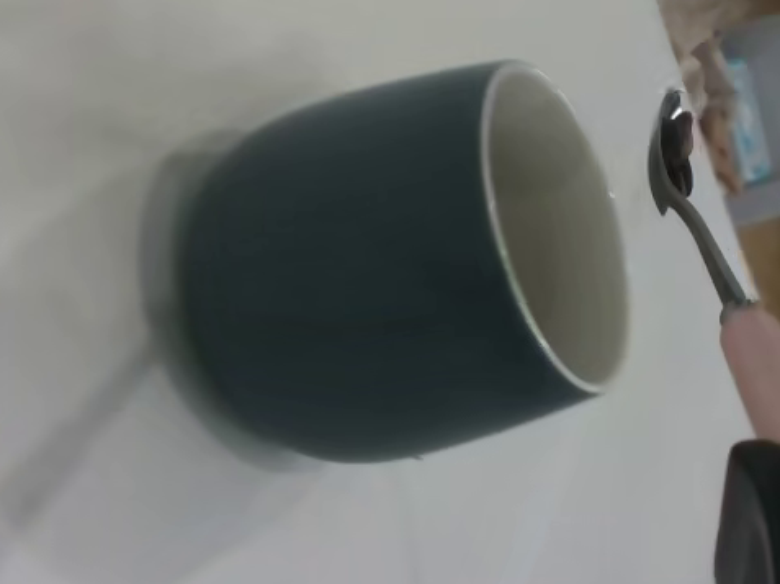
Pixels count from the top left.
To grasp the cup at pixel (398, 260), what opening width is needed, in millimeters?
111mm or so.
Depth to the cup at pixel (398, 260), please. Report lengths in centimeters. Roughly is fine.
Approximately 20cm.
